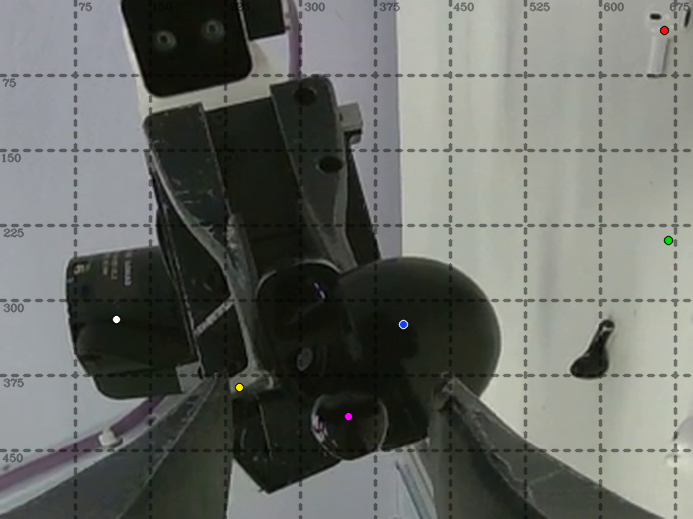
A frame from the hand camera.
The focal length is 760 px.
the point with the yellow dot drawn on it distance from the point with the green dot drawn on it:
184 mm
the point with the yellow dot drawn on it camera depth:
215 mm
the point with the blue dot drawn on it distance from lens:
149 mm
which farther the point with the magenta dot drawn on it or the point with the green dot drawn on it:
the point with the green dot drawn on it
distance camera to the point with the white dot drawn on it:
329 mm
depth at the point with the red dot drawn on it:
284 mm
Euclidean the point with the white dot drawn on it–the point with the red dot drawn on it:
247 mm
